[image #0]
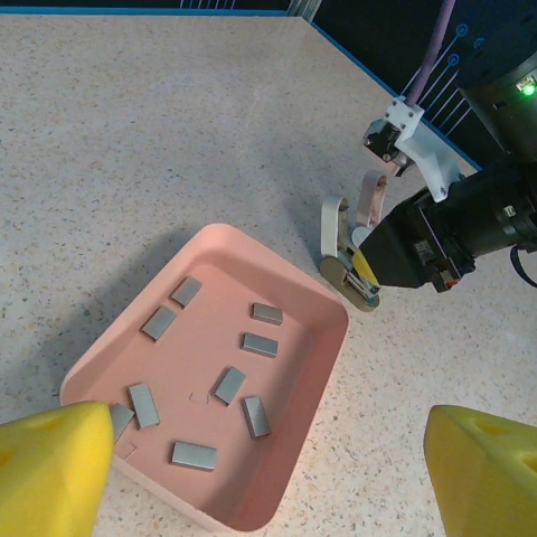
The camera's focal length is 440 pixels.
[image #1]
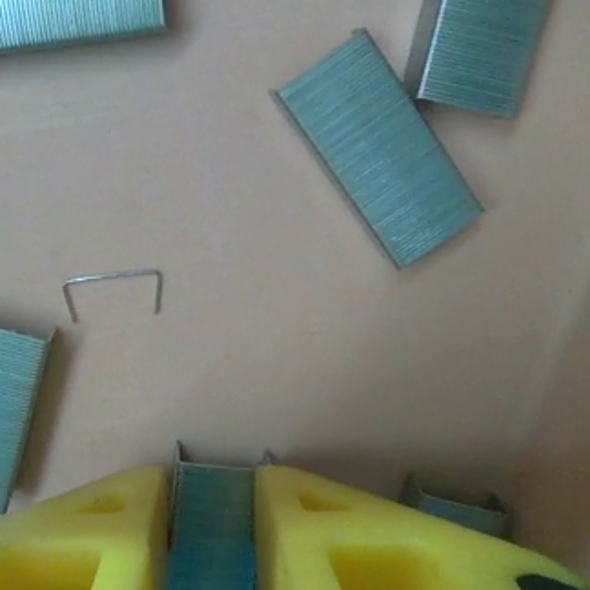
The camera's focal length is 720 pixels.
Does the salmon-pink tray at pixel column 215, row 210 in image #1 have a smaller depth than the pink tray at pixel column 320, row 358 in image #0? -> Yes.
